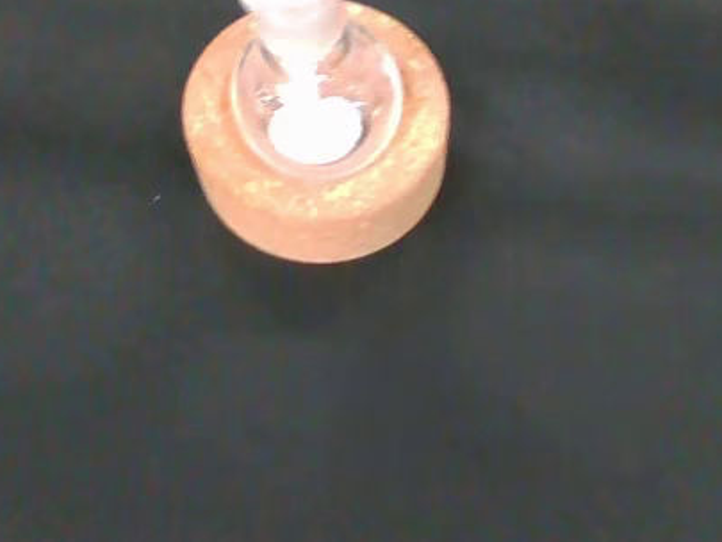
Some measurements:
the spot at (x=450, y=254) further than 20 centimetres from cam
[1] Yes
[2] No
[1] Yes
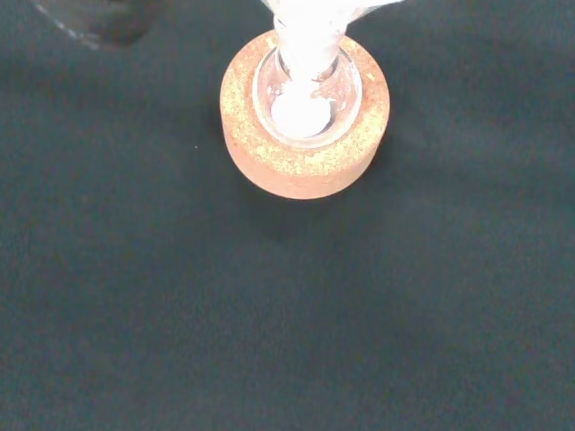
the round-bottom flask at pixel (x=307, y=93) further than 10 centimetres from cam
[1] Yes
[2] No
[1] Yes
